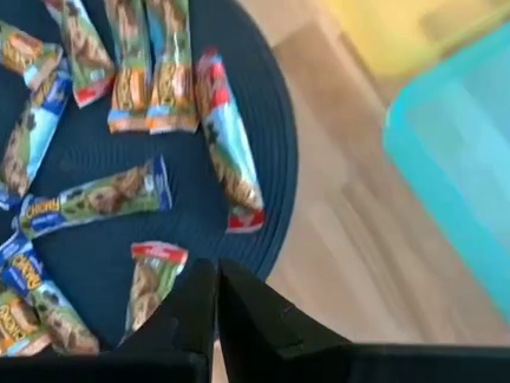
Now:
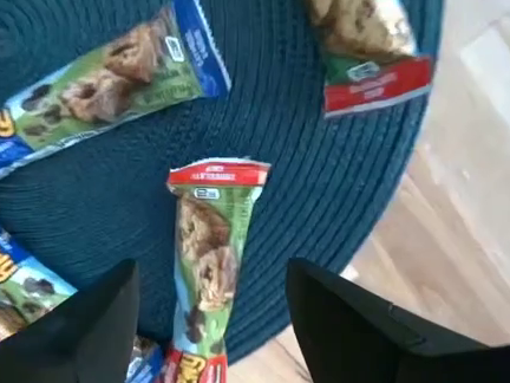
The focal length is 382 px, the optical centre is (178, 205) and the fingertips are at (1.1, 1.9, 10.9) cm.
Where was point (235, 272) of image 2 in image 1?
[155, 309]
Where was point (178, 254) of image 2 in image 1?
[130, 294]
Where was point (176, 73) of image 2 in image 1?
[146, 195]
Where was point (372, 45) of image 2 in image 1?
[239, 199]
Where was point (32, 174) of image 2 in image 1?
[63, 234]
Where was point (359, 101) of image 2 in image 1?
[240, 225]
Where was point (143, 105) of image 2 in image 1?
[127, 208]
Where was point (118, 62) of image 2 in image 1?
[118, 184]
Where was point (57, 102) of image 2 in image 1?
[83, 198]
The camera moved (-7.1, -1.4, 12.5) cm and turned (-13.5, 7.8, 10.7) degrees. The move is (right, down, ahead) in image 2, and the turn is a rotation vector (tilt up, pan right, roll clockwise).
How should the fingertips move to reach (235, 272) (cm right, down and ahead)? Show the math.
Match in image 1: (155, 309)
Lens distortion: small
Corrected for the turn = (155, 309) rotated by (13.5, -7.8, -10.7) degrees = (115, 225)
Disparity in x = 115 - 235 = -120 px
Pixels from centre = 115 - 178 = -63 px
Depth = (focal length * move right - pixels from centre * move ahead) / disparity = (382 * (-7.1) - (-63) * 12.5) / (-120) = (-2712.2 - (-787.5)) / (-120) = -1924.7 / (-120) = 16.0 cm
Right of the camera = (x - centre x) * depth / focal length = (235 - 178) * 16.0 / 382 = 2.4 cm
Down from the camera = (y - centre y) * depth / focal length = (272 - 205) * 16.0 / 382 = 2.8 cm
Offset = (right, down, depth) - fingertips = (2.4, 2.8, 16.0) - (1.1, 1.9, 10.9) = (1.3, 0.9, 5.1) cm
Would closing now pinch that exact spot? no
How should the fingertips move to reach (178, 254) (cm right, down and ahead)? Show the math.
Match in image 1: (130, 294)
Lens distortion: small
Corrected for the turn = (130, 294) rotated by (13.5, -7.8, -10.7) degrees = (87, 216)
Disparity in x = 87 - 178 = -91 px
Pixels from centre = 87 - 178 = -91 px
Depth = (focal length * move right - pixels from centre * move ahead) / disparity = (382 * (-7.1) - (-91) * 12.5) / (-91) = (-2712.2 - (-1137.5)) / (-91) = -1574.7 / (-91) = 17.3 cm
Right of the camera = (x - centre x) * depth / focal length = (178 - 178) * 17.3 / 382 = 0.0 cm
Down from the camera = (y - centre y) * depth / focal length = (254 - 205) * 17.3 / 382 = 2.2 cm
Offset = (right, down, depth) - fingertips = (0.0, 2.2, 17.3) - (1.1, 1.9, 10.9) = (-1.1, 0.3, 6.4) cm
Would closing now pinch that exact spot? no
